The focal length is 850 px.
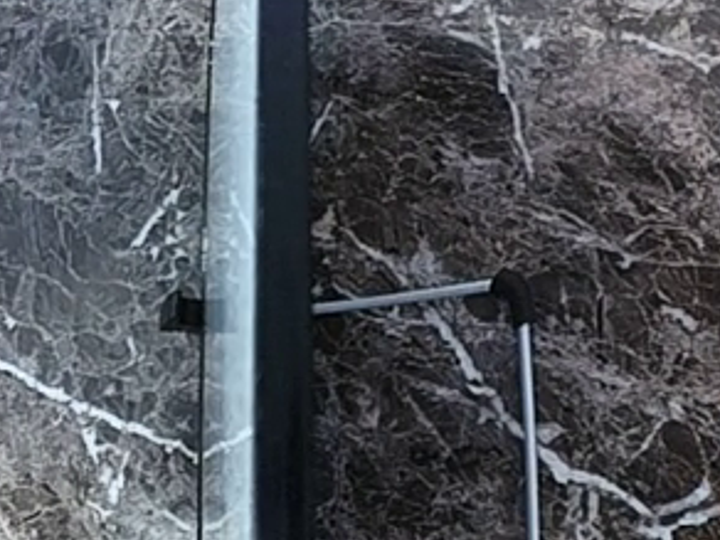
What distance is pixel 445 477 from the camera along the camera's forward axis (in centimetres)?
33.4

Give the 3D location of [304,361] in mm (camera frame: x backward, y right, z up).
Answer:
(-81, -5, -9)

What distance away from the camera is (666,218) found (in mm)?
320

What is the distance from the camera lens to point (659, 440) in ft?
0.99

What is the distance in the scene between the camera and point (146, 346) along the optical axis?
0.41 meters

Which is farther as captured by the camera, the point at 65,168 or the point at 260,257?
the point at 65,168

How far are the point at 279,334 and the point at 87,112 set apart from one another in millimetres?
425

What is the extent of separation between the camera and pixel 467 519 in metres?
0.33

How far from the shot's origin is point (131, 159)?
0.44 metres

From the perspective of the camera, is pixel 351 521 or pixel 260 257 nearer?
pixel 260 257

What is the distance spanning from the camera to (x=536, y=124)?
35.2 cm

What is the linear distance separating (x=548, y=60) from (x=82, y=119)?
0.27 metres

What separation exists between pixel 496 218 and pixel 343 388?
0.10 metres

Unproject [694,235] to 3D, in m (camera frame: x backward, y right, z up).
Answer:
(-0.314, 0.131, 0.013)

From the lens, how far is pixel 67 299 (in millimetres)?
440

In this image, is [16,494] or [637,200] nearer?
[637,200]

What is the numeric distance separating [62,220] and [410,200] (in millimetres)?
208
